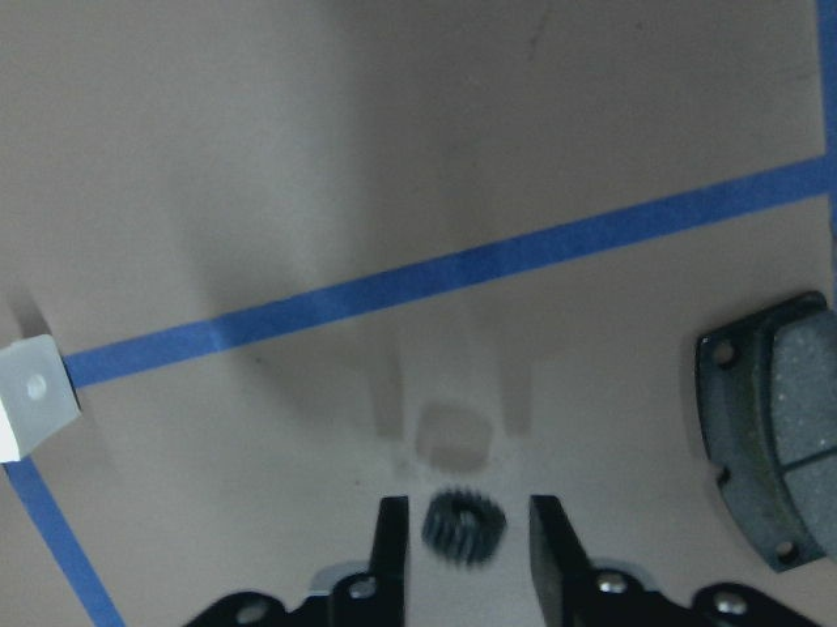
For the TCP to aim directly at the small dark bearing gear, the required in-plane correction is 0.2 cm left and 0.5 cm up.
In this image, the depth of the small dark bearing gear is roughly 15.0 cm.
